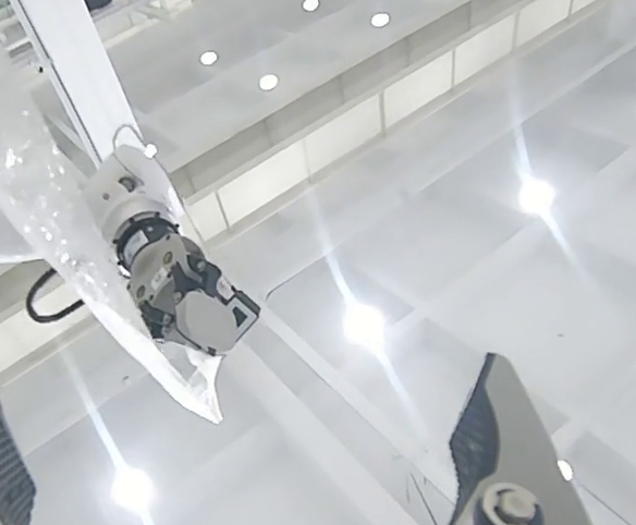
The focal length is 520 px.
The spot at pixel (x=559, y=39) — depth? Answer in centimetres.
approx. 749.9 centimetres
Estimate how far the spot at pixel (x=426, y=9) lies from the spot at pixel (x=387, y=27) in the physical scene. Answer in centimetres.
approx. 51.1 centimetres
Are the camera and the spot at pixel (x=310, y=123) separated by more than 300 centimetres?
yes
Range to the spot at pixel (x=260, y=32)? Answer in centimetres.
approx. 754.6 centimetres
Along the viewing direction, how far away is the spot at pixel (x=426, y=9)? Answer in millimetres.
approx. 7181 millimetres
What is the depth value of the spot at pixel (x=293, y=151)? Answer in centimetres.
approx. 694.8 centimetres
